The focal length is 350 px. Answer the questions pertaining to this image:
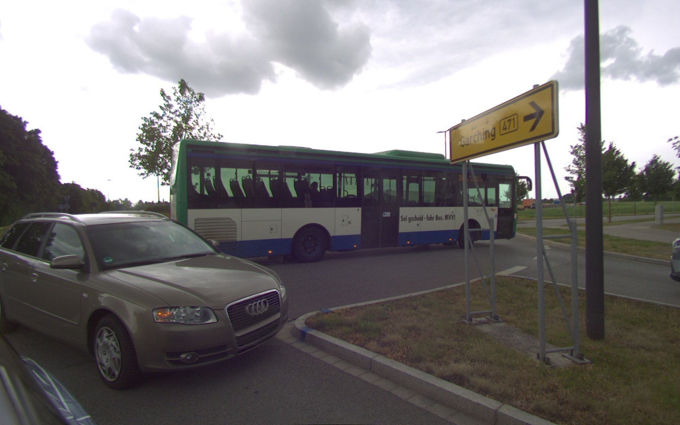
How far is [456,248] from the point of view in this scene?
11.8 m

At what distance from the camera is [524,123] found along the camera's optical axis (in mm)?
3238

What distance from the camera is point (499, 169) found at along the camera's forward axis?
1246cm

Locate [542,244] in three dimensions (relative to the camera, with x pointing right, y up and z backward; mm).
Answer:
(7879, -1238, -13432)

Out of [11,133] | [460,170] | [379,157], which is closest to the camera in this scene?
[379,157]

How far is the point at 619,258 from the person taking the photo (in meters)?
9.76

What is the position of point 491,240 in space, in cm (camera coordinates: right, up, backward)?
(549, -100, -1240)

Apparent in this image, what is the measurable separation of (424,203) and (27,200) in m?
53.4

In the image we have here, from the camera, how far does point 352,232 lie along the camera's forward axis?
9.72 metres

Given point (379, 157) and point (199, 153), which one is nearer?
point (199, 153)

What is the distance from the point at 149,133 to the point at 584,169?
889 inches

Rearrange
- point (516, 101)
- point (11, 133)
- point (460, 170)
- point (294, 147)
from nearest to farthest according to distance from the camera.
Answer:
1. point (516, 101)
2. point (294, 147)
3. point (460, 170)
4. point (11, 133)

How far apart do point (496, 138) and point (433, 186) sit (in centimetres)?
95

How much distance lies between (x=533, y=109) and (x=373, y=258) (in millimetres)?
7269

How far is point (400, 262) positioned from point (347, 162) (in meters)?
2.94

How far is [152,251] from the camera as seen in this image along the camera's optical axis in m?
4.81

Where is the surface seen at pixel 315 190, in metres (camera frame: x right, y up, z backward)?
(-0.51, 0.53, -9.23)

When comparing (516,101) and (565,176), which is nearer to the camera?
(516,101)

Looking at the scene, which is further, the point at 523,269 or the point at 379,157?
the point at 379,157

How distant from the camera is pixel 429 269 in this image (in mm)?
8146

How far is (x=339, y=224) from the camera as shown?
955 cm

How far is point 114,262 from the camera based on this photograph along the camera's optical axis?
5.18 meters

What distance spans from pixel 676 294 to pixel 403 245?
19.7 feet
